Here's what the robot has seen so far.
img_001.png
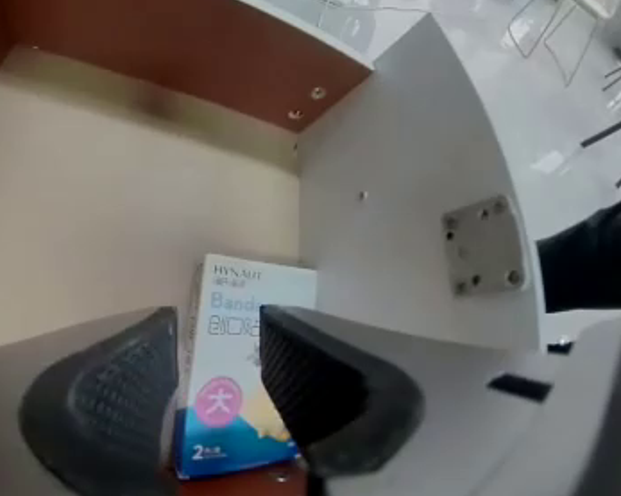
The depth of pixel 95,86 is 12 centimeters.
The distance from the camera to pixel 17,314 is 10 centimeters.
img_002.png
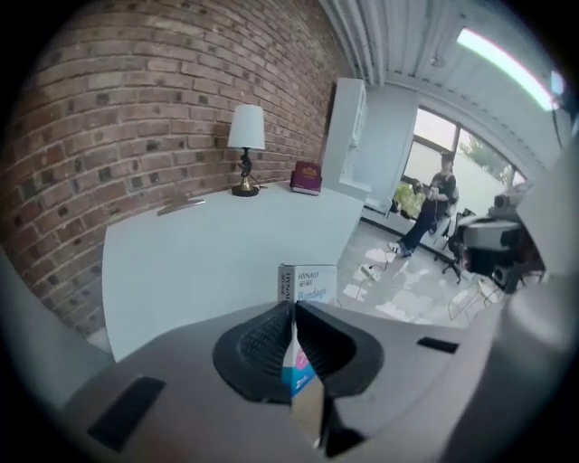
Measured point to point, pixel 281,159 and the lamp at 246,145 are 52 centimeters apart.
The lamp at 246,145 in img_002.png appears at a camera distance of 45 centimeters.
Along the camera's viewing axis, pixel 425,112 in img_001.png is 15 centimeters out.
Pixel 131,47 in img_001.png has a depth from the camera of 12 centimeters.
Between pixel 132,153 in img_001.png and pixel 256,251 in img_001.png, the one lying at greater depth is pixel 256,251 in img_001.png.
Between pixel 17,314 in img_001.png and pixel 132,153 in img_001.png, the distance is 13 centimeters.
